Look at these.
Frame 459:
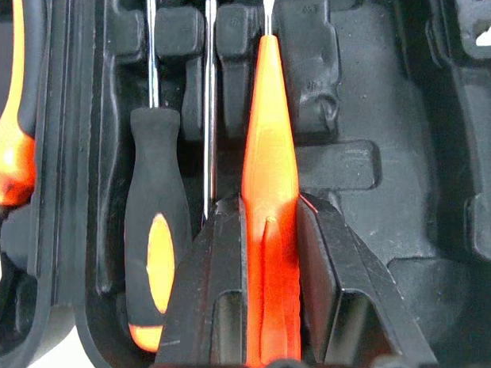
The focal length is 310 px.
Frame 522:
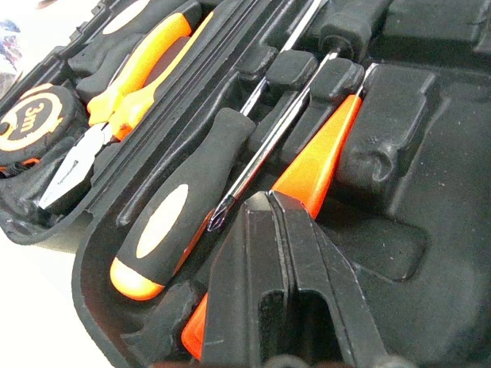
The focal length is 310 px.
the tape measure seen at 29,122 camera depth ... 6.4 in
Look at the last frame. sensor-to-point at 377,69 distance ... 4.5 in
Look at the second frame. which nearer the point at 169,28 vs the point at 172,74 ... The point at 172,74
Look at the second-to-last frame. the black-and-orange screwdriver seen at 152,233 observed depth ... 3.7 in
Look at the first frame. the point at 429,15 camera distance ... 4.1 in
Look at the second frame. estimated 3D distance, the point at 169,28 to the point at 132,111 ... 2.4 in
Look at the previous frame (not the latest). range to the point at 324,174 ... 4.4 in
